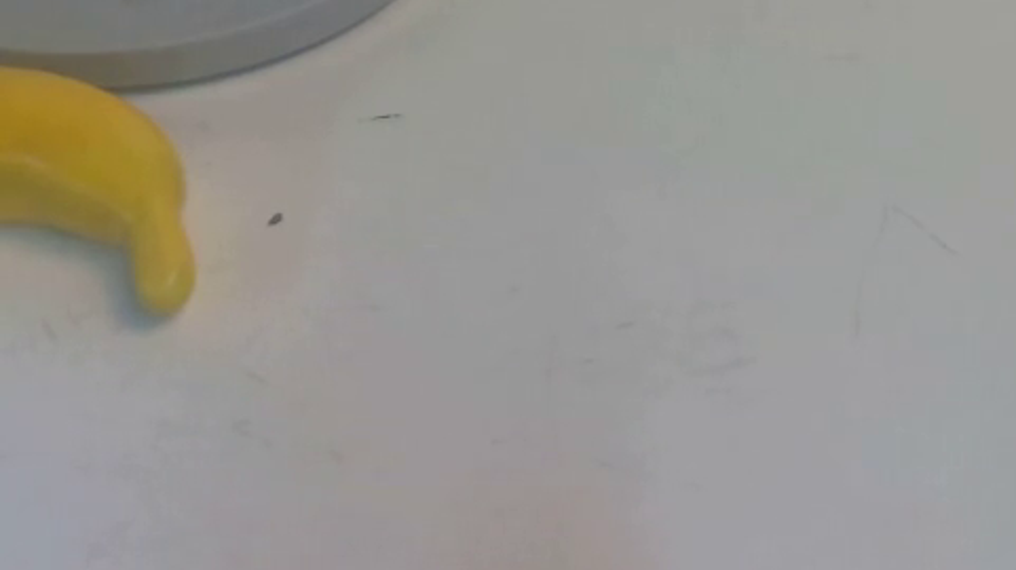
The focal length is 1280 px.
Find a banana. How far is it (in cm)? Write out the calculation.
Pixel: (91, 169)
Edge pixels: (66, 229), (138, 110)
Size in the image = √((138 - 66)² + (229 - 110)²) = 139 px
True size ≈ 3.6 cm
Distance from the camera = focal length · true size / size in the image = 1280 · 3.6 / 139 = 33.2 cm
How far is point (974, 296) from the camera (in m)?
0.320
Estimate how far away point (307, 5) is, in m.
0.400
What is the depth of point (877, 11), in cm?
42.3
